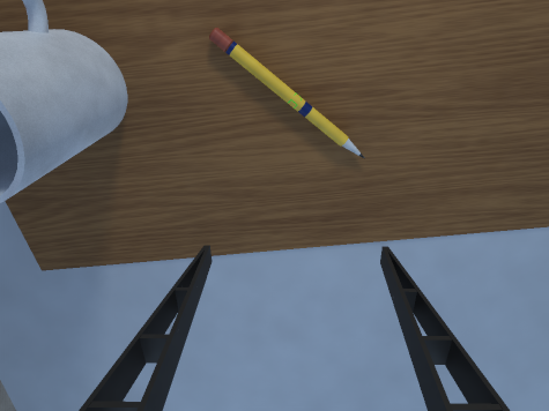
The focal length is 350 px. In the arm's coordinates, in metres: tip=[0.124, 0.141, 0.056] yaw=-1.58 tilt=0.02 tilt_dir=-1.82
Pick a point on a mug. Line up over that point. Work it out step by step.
Mug: pixel (51, 94)
Spot straight below the gripper: (292, 148)
Gap right in the picture ≈ -0.125 m
Gap up in the picture ≈ 0.059 m
Picture right, in the arm's axes = (cos(yaw), sin(yaw)) = (cos(-1.58), sin(-1.58)) = (-0.009, -1.000)
Picture up, in the arm's axes = (-sin(yaw), cos(yaw)) = (1.000, -0.009)
Move = gap right · picture right + gap up · picture up = -0.125 · (-0.009, -1.000) + 0.059 · (1.000, -0.009) = (0.060, 0.124) m
Target = tip + move = (0.124, 0.141) + (0.060, 0.124) = (0.184, 0.265) m
Length of the move = √(0.060² + 0.124²) = 0.138 m
Lined up before the move (within 0.02 m)? 0.138 ≥ 0.02, so no
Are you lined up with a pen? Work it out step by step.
Pen: pixel (281, 89)
Spot straight below the gripper: (292, 148)
Gap right in the picture ≈ -0.008 m
Gap up in the picture ≈ 0.048 m
Picture right, in the arm's axes = (cos(yaw), sin(yaw)) = (cos(-1.58), sin(-1.58)) = (-0.009, -1.000)
Picture up, in the arm's axes = (-sin(yaw), cos(yaw)) = (1.000, -0.009)
Move = gap right · picture right + gap up · picture up = -0.008 · (-0.009, -1.000) + 0.048 · (1.000, -0.009) = (0.048, 0.008) m
Target = tip + move = (0.124, 0.141) + (0.048, 0.008) = (0.172, 0.149) m
Length of the move = √(0.048² + 0.008²) = 0.049 m
Lined up (within 0.02 m)? 0.049 ≥ 0.02, so no
